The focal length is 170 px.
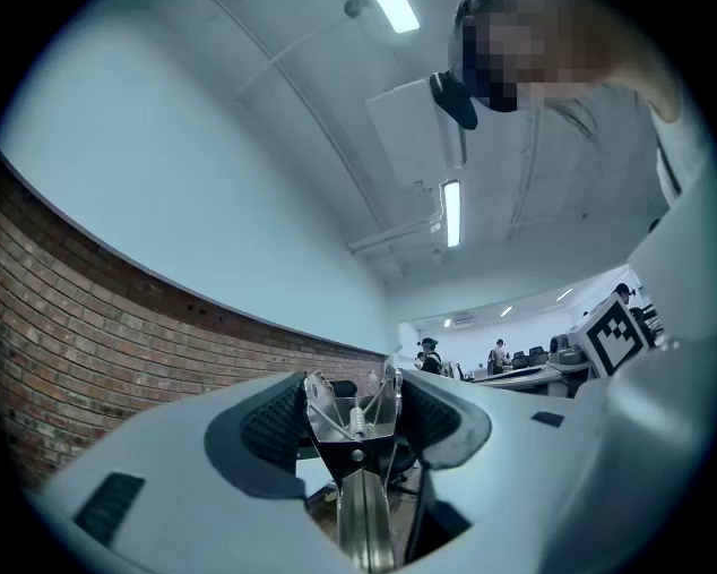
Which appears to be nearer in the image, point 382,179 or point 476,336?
point 382,179

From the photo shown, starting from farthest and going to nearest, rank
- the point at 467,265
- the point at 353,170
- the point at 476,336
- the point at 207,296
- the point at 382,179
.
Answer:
the point at 476,336 → the point at 467,265 → the point at 382,179 → the point at 353,170 → the point at 207,296

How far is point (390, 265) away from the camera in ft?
11.251

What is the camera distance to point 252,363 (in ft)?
3.149

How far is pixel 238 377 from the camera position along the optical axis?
0.839 meters

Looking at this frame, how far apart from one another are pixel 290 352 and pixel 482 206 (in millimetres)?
3378

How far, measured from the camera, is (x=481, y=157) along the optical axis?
1.634m

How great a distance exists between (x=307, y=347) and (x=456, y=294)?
9.933ft

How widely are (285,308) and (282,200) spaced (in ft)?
3.116

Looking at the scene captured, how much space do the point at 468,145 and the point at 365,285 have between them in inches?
96.78

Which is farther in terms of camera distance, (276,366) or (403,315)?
(403,315)

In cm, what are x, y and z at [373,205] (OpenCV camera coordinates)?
(22.0, -116.7, 230.7)

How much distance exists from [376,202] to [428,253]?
5.347ft

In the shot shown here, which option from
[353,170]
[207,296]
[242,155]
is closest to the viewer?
[207,296]

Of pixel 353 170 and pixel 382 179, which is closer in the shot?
pixel 353 170

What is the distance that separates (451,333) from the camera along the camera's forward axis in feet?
17.773

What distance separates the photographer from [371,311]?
9.074ft

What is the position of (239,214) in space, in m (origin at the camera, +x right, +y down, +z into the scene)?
(-0.786, -0.480, 0.944)

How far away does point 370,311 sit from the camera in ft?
8.976

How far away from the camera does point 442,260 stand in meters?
3.551

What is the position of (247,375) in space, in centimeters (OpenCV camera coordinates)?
(-70.2, 56.0, 89.8)

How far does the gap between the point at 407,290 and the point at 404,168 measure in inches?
103.83

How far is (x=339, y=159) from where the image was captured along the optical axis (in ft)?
5.414
